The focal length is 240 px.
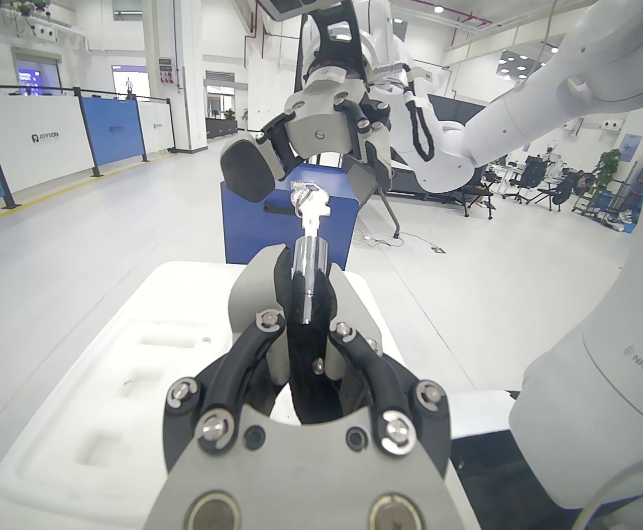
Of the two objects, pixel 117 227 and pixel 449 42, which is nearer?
pixel 117 227

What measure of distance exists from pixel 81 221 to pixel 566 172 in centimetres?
798.0

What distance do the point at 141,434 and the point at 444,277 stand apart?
222.8cm

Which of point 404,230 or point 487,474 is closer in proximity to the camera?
point 487,474

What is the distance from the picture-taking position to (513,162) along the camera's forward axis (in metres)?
5.02

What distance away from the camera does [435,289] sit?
6.084 feet

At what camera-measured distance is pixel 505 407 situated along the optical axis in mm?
674

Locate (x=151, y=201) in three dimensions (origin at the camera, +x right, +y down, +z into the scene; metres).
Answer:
(-1.824, -0.798, 2.753)

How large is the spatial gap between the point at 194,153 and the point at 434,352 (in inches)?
250.79

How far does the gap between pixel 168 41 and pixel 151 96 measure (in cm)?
104.2

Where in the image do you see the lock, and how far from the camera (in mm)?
[311,262], 128 mm

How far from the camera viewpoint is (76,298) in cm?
130.5

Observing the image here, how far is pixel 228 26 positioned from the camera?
5235 millimetres

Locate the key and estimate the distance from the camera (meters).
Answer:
(313,208), 0.144 meters

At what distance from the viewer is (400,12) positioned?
4.93 m

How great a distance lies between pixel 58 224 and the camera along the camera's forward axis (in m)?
2.03

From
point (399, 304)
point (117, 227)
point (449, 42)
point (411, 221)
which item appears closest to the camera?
point (399, 304)

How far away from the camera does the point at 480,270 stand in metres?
2.22

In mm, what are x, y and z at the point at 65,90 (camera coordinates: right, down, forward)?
(-3162, -2334, 2771)
